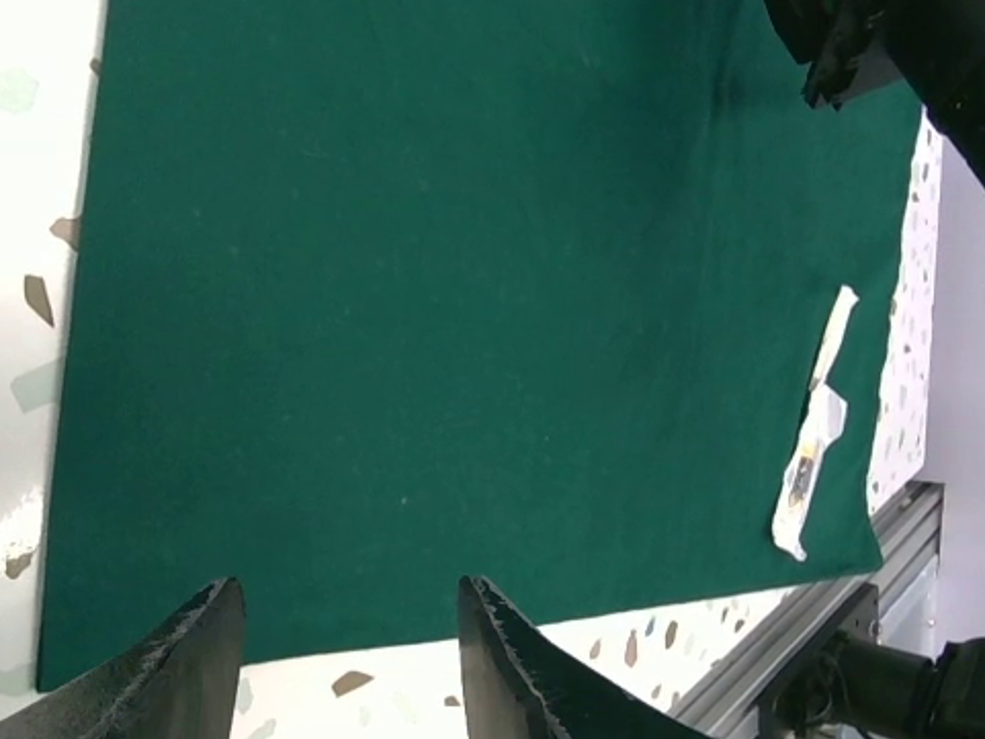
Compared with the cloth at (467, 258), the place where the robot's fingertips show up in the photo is lower.
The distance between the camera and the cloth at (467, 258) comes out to 28.3 centimeters.
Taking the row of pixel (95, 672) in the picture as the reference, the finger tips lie above it.
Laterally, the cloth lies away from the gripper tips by 3.5 centimeters right.
